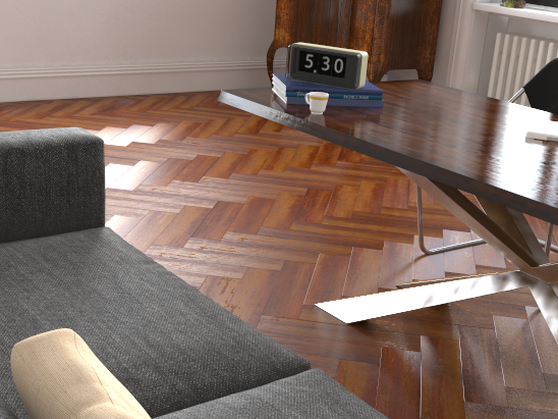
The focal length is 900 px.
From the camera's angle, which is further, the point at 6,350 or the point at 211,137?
the point at 211,137

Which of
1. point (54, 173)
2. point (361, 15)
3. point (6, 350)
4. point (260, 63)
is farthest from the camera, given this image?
point (260, 63)

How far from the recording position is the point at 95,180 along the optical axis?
2.91 meters

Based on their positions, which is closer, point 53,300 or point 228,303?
point 53,300

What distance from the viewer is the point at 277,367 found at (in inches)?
82.9

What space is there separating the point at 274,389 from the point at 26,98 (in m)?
4.91

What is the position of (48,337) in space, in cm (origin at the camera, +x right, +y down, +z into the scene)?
(-31, 17, 121)

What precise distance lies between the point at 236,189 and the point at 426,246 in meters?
1.13

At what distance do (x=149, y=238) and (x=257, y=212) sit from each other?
65 cm

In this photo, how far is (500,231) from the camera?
2.87 metres

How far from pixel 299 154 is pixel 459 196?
2666 mm

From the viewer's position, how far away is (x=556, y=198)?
87.5 inches

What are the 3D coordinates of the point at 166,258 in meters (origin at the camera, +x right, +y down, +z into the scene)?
(-0.46, 0.20, 3.71)

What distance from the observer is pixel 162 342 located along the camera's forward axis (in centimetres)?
211

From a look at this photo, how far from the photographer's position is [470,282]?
2.95m

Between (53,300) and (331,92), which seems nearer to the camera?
(53,300)

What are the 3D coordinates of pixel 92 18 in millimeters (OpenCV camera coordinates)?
(-1337, -1359, 6548)

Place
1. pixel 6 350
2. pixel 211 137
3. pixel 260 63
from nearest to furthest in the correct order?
1. pixel 6 350
2. pixel 211 137
3. pixel 260 63

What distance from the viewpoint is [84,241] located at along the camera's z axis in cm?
274

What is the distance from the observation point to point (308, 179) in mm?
5003

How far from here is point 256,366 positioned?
6.85 ft

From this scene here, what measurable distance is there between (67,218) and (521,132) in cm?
150

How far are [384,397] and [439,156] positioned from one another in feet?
2.48
